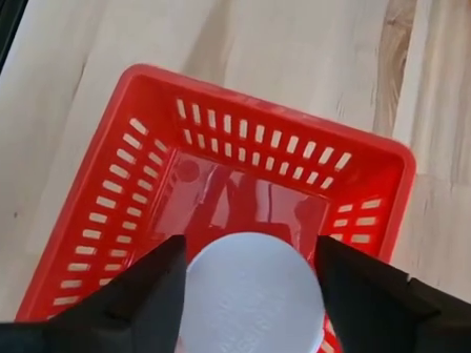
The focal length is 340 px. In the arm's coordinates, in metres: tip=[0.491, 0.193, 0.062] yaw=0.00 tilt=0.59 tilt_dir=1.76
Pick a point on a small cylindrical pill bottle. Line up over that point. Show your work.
Small cylindrical pill bottle: at (251, 306)
Where the gripper would land: (256, 247)
Error right in the image ~ 0.000 m
Error up in the image ~ -0.014 m
Image right, in the arm's axes = (cos(yaw), sin(yaw)) = (cos(0.00), sin(0.00)) = (1.000, 0.000)
Image up, in the arm's axes = (-sin(yaw), cos(yaw)) = (0.000, 1.000)
Move = error right * image right + error up * image up = 0.000 * (1.000, 0.000) + (-0.014) * (0.000, 1.000) = (0.000, -0.014) m
Goal = tip + move = (0.491, 0.193) + (0.000, -0.014) = (0.491, 0.179) m
Length of the move = sqrt(0.000**2 + (-0.014)**2) = 0.014 m
Lined up before the move (within 0.02 m)? 0.014 < 0.02, so yes
